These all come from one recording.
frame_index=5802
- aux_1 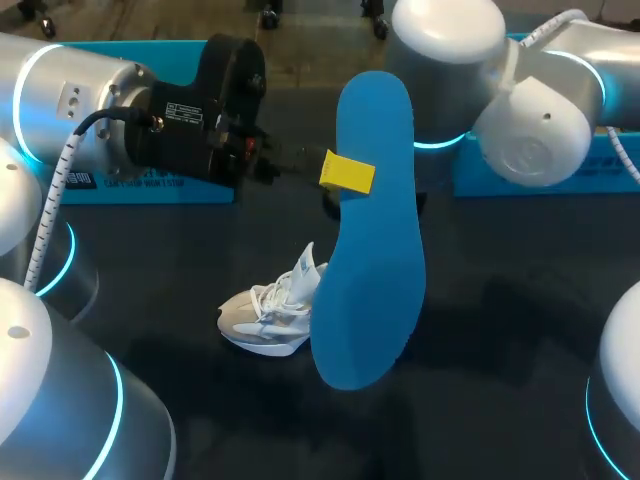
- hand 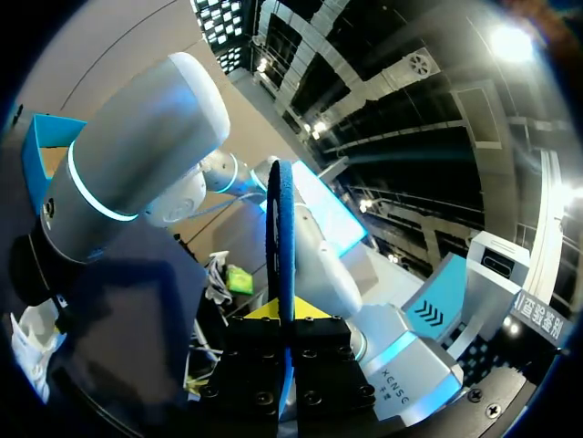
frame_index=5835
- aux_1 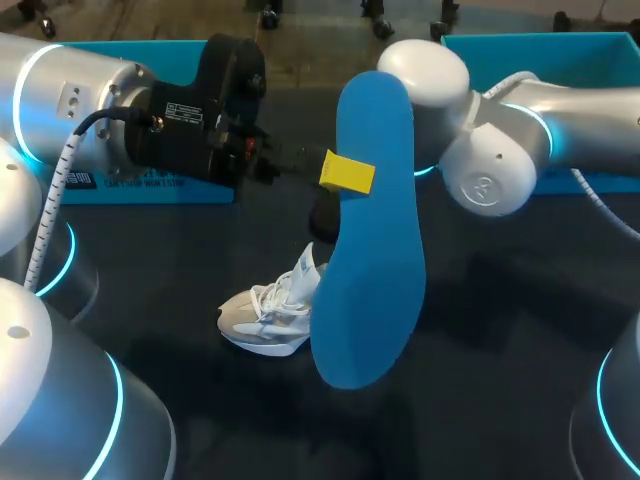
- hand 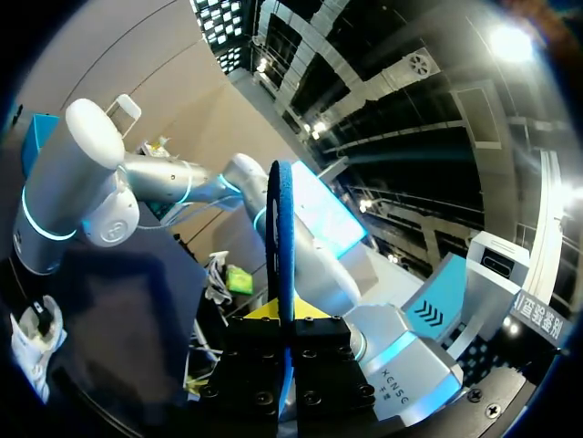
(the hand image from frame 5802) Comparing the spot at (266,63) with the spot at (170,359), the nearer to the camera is the spot at (170,359).
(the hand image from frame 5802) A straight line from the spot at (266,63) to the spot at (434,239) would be 25.6ft long.
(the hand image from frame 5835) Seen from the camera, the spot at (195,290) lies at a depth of 2.6ft.
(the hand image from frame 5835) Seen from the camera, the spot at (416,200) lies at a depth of 14.6ft.
